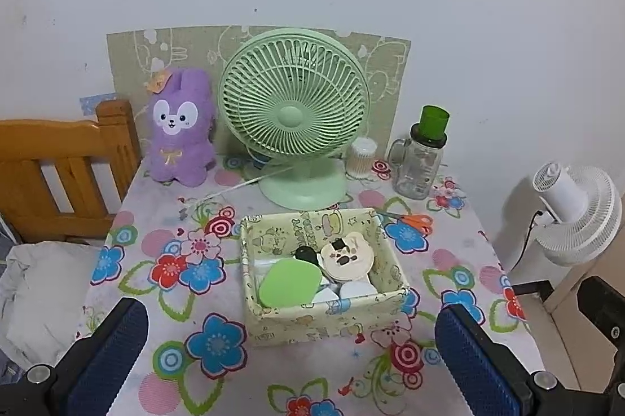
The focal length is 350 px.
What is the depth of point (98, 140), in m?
0.66
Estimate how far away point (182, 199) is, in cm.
63.7
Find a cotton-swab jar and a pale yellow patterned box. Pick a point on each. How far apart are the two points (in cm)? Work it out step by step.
Cotton-swab jar: pixel (362, 158), depth ~ 68.6 cm
Pale yellow patterned box: pixel (330, 318), depth ~ 39.3 cm
Difference in the image plane ~ 24.8 cm
Depth difference = 68.6 - 39.3 = 29.3 cm
Total distance = sqrt(difference in the image plane**2 + depth difference**2) = sqrt(24.8**2 + 29.3**2) = 38.4 cm
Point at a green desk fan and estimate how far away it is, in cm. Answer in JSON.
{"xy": [294, 115], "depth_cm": 46.1}
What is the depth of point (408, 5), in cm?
55.2
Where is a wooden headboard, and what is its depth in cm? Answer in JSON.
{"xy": [20, 169], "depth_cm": 69.7}
